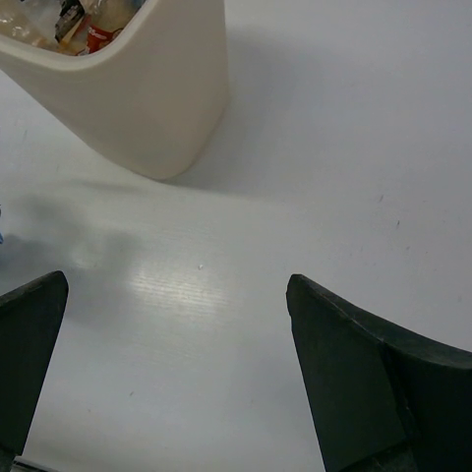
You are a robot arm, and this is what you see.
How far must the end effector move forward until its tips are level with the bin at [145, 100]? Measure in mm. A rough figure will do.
217

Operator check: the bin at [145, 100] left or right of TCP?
left

